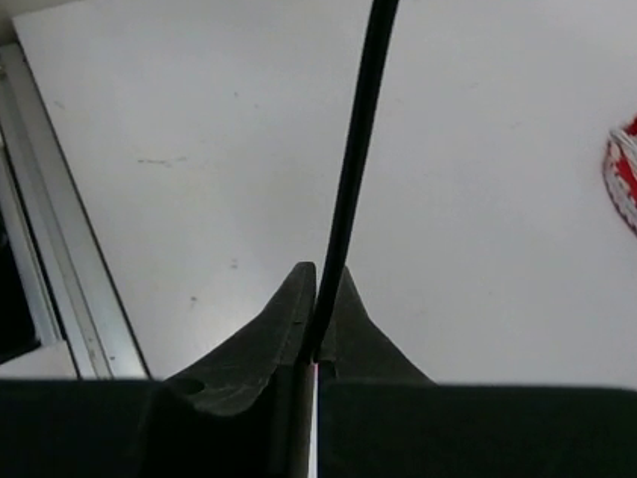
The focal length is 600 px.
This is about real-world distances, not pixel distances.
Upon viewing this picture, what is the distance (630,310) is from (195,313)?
0.32 meters

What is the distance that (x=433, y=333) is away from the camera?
423mm

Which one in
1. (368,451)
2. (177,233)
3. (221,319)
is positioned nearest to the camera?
(368,451)

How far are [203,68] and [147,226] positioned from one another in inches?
7.53

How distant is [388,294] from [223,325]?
121mm

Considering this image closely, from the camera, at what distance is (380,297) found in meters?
0.44

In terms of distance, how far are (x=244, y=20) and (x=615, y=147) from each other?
15.42 inches

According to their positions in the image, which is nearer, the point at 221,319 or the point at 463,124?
the point at 221,319

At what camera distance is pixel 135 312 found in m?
0.43

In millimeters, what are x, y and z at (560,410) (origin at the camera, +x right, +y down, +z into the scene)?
(13, 9, 33)

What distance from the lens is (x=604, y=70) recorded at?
1.972 ft

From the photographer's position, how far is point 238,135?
0.53 m

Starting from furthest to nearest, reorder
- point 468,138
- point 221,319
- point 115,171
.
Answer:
point 468,138 > point 115,171 > point 221,319

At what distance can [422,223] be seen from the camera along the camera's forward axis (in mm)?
478

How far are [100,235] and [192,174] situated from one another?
8.8 cm

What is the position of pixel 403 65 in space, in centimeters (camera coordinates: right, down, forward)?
(8.6, -17.7, 59.2)

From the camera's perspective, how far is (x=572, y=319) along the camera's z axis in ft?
1.42

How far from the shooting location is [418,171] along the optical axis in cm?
51.0

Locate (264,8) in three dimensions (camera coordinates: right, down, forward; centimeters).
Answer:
(-6.0, -25.3, 64.0)

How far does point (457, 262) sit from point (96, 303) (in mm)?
268

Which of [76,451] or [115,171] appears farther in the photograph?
[115,171]

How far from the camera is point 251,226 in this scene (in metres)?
0.47

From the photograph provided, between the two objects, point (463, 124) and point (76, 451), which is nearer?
point (76, 451)
